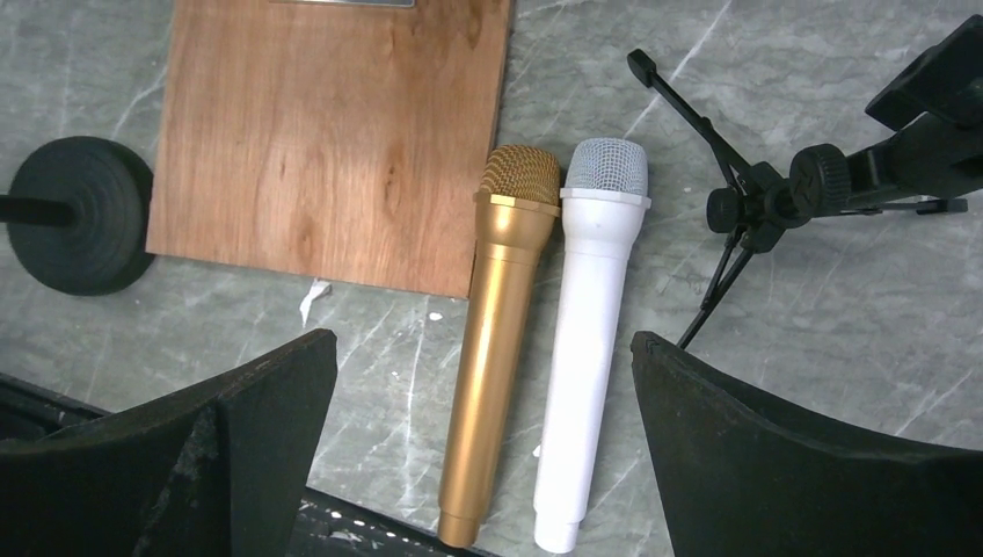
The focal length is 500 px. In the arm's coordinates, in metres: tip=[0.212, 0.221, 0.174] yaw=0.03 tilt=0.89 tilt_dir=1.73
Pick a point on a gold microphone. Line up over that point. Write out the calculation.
Gold microphone: pixel (499, 337)
Going straight down, the gripper lands at: (532, 312)
Offset right in the image ≈ -0.017 m
Offset up in the image ≈ -0.013 m
Image right, in the arm's axes = (cos(yaw), sin(yaw)) = (cos(0.03), sin(0.03)) = (1.000, 0.030)
Image up, in the arm's axes = (-sin(yaw), cos(yaw)) = (-0.030, 1.000)
Move = offset right × image right + offset up × image up = -0.017 × (1.000, 0.030) + (-0.013) × (-0.030, 1.000) = (-0.017, -0.014) m
Goal = tip + move = (0.212, 0.221) + (-0.017, -0.014) = (0.195, 0.207) m
Length of the move = √((-0.017)² + (-0.014)²) = 0.022 m
Already lined up (within 0.02 m)? 0.022 ≥ 0.02, so no
